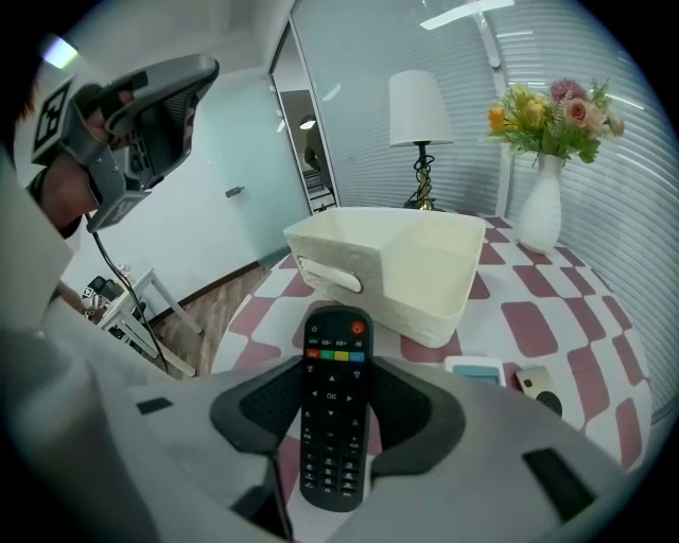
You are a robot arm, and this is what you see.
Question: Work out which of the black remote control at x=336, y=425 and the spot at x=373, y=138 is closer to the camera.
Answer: The black remote control at x=336, y=425

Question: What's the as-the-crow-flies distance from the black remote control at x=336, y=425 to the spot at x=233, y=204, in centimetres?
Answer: 216.7 cm

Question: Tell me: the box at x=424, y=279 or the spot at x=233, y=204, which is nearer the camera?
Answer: The box at x=424, y=279

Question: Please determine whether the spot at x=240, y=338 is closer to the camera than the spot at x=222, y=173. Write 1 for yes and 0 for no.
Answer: 1

